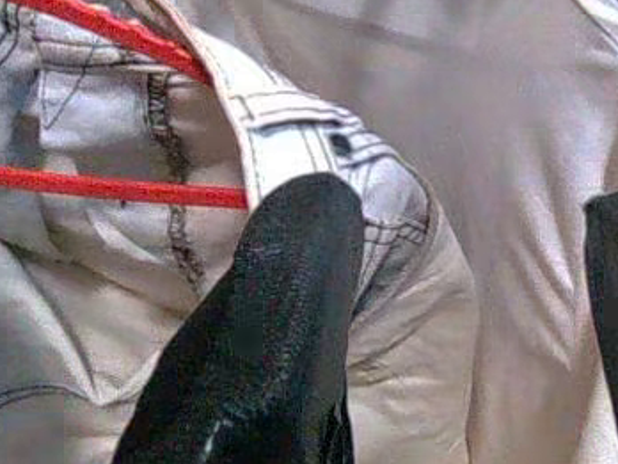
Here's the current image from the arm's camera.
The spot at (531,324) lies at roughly 32.5 centimeters from the camera.
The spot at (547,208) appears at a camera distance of 30.2 centimeters.
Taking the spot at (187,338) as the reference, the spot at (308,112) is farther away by 14.6 centimeters.
